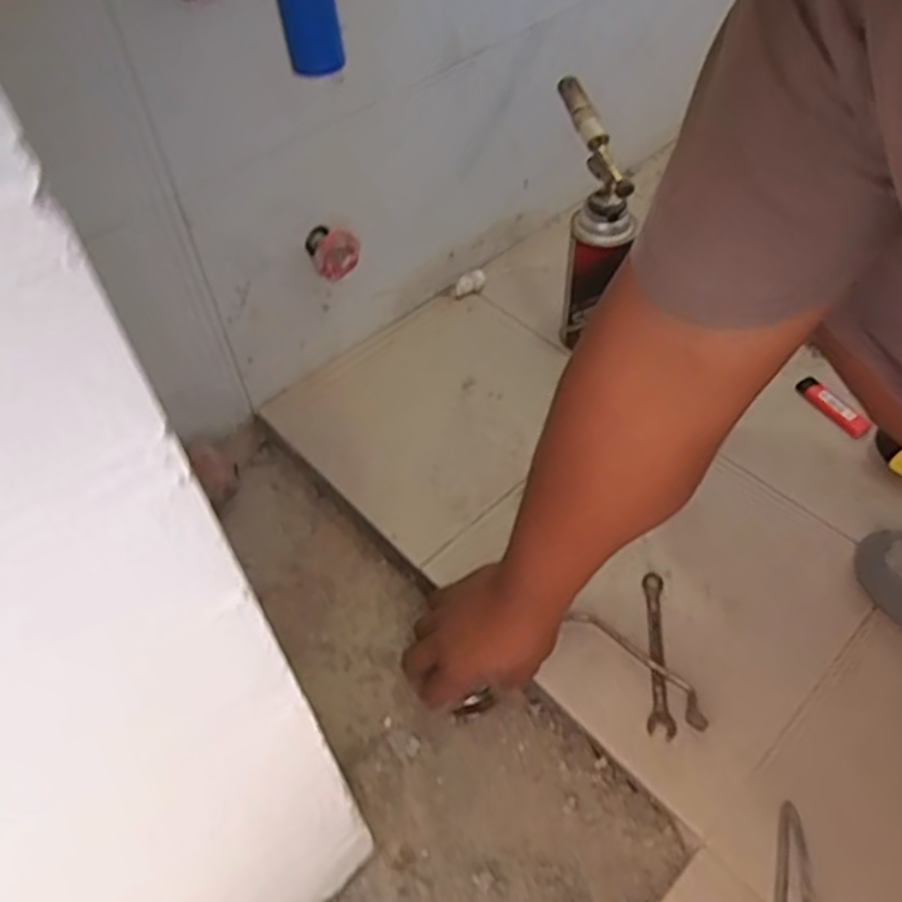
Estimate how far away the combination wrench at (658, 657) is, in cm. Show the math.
Edges: (656, 573), (661, 729)
Actual size across the line of sight ≈ 12.8 cm
Size in the image = √((661 − 656)² + (729 − 573)²) = 156 px
Focal length ≈ 790 px
Depth = focal length × actual size / size in the image = 790 × 12.8 / 156 = 64.8 cm
